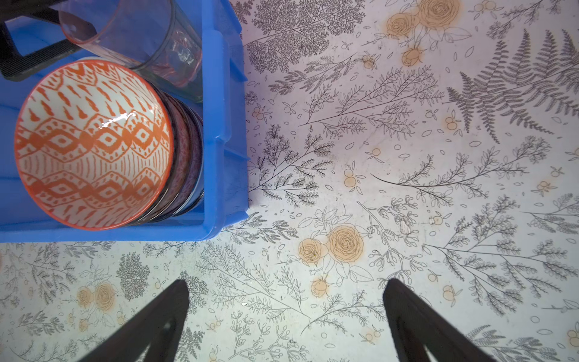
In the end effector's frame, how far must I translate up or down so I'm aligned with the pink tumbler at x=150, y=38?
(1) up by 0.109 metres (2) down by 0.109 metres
(1)

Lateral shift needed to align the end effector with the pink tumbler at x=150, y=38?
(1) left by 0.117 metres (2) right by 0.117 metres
(1)

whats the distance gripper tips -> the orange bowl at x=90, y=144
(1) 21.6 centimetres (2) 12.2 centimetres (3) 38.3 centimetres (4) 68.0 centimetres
(1)

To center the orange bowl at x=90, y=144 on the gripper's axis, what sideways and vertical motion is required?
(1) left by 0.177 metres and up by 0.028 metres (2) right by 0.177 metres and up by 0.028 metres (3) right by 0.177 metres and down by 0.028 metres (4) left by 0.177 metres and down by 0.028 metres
(1)

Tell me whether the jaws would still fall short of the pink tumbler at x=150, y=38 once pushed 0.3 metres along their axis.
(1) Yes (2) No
(2)

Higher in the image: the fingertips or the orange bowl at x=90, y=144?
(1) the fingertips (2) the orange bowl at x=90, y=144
(2)

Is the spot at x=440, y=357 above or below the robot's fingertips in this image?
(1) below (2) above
(1)

